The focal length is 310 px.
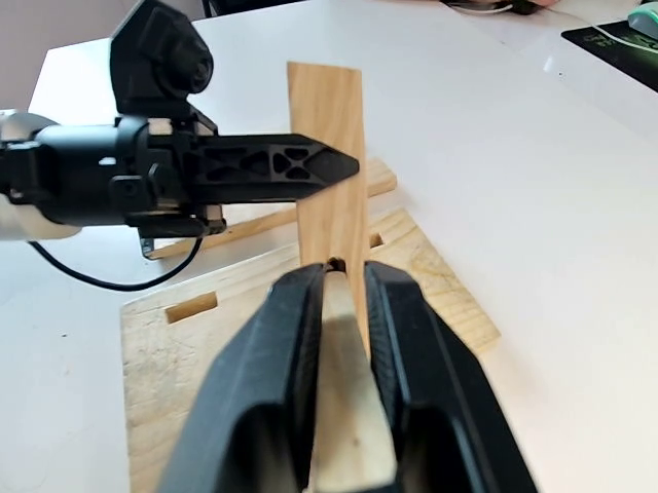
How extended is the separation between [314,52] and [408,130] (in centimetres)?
23.4

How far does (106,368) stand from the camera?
0.224m

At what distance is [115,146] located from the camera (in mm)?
130

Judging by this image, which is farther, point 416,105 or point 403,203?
point 416,105

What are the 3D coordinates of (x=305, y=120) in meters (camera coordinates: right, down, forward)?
(-0.014, -0.066, 0.147)

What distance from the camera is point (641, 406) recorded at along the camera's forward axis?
0.664 feet

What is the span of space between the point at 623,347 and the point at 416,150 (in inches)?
10.03

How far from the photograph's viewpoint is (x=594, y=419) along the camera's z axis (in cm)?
20.0

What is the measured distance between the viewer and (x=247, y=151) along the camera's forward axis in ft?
0.444

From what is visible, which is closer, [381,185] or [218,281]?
[218,281]

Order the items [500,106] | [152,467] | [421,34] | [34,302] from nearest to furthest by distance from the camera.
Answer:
[152,467] < [34,302] < [500,106] < [421,34]

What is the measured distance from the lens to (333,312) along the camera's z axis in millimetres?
102

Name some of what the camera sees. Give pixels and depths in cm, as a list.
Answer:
- leg [329,135]: 14.9 cm
- crossbar [344,412]: 7.0 cm

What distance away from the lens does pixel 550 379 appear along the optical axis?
0.215 metres

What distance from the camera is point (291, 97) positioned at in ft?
0.475

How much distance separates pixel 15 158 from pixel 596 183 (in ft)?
1.447

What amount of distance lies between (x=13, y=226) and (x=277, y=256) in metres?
0.147

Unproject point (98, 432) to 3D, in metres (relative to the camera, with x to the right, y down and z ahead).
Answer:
(-0.153, 0.112, 0.201)
